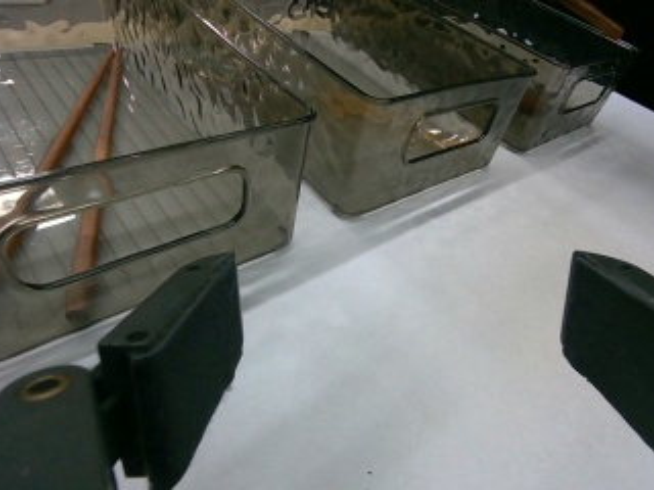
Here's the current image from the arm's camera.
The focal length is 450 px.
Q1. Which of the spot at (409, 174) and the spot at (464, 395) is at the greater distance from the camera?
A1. the spot at (409, 174)

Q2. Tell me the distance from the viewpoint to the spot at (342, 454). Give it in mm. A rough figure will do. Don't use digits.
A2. one hundred sixty-five millimetres

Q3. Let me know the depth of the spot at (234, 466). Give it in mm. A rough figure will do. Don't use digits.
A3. one hundred fifty-seven millimetres

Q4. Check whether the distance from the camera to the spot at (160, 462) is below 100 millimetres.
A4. yep

